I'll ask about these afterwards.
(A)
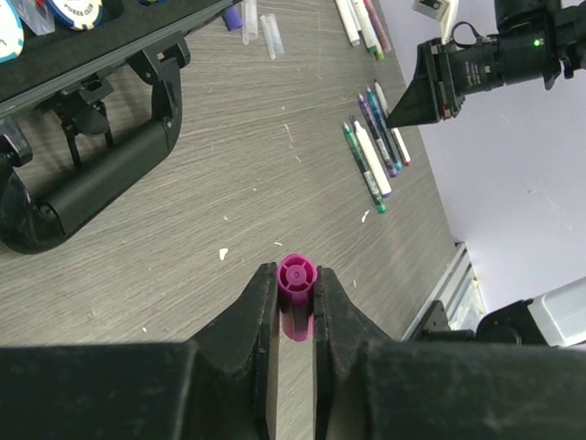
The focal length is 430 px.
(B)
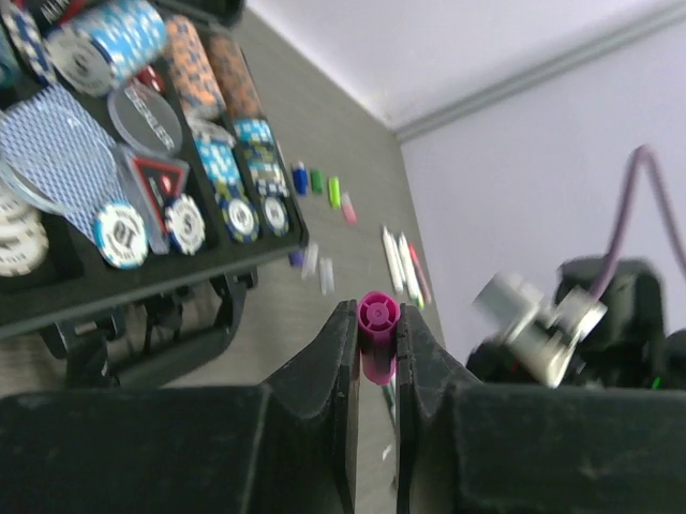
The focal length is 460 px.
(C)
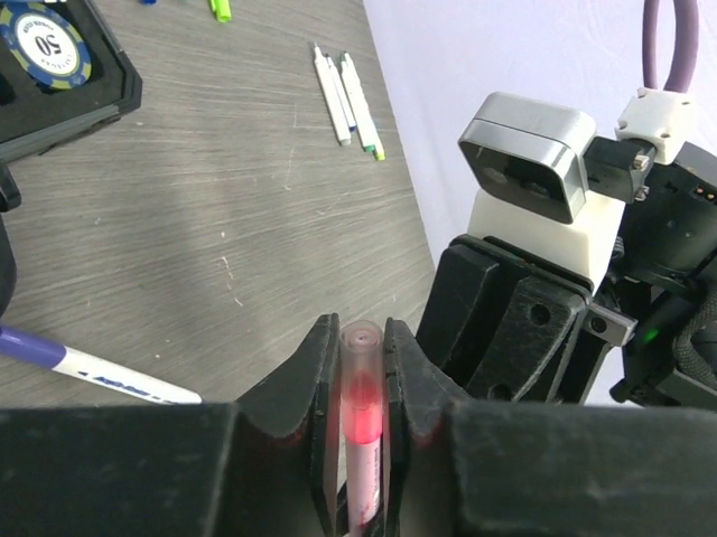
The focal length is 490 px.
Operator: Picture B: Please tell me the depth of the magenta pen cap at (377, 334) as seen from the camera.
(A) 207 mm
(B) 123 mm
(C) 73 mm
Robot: (B) 123 mm
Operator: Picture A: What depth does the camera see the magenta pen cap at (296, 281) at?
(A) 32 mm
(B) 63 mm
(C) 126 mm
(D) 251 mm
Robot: (C) 126 mm
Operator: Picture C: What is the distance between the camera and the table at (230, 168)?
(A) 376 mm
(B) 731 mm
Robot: (A) 376 mm
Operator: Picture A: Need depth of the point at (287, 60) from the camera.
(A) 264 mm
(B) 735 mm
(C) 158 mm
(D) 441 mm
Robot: (D) 441 mm
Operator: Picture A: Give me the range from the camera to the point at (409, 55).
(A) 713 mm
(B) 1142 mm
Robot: (A) 713 mm
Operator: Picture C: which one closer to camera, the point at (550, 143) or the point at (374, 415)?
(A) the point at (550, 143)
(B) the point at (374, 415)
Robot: (B) the point at (374, 415)
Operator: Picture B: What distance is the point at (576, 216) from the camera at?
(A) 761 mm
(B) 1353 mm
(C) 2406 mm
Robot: (A) 761 mm
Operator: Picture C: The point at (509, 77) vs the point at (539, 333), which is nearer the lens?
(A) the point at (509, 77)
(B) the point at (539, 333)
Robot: (B) the point at (539, 333)
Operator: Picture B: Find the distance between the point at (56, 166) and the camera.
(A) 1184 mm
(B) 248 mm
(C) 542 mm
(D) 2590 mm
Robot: (B) 248 mm
